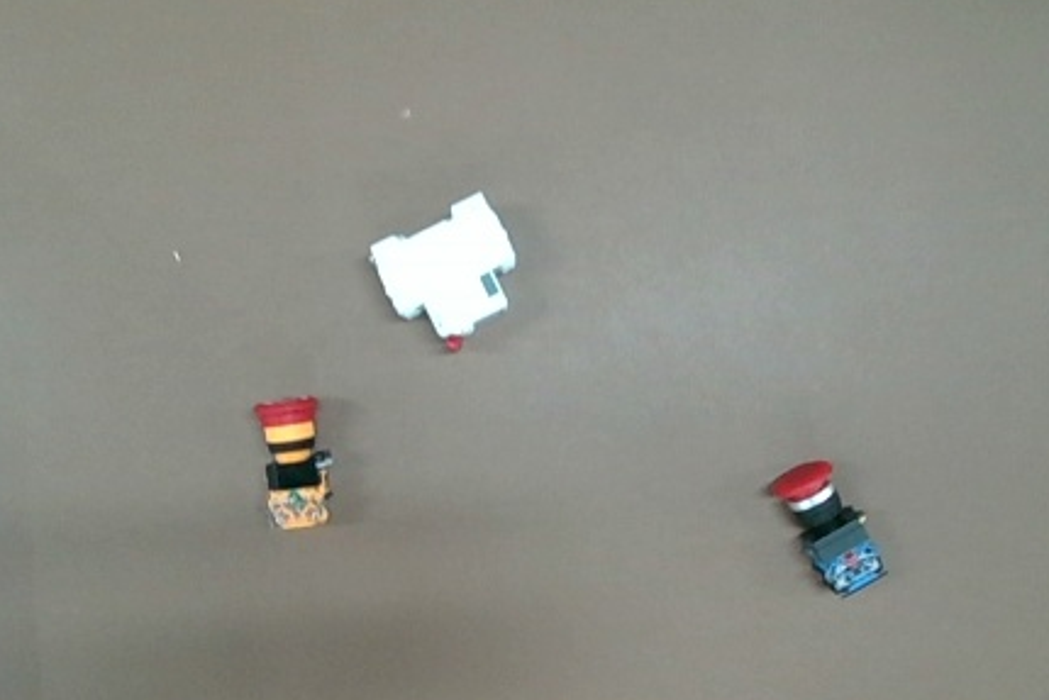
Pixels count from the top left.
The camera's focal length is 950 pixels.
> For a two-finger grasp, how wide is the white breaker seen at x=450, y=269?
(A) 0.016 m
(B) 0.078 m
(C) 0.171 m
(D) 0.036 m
B
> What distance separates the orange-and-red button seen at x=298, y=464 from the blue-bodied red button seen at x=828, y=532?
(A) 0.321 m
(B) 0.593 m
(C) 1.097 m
A
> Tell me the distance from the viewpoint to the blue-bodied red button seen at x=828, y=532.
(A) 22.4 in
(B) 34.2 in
A
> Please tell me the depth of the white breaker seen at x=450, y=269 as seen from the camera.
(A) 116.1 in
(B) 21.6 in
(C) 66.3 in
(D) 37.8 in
B
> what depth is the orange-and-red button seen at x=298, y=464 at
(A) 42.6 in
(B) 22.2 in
B
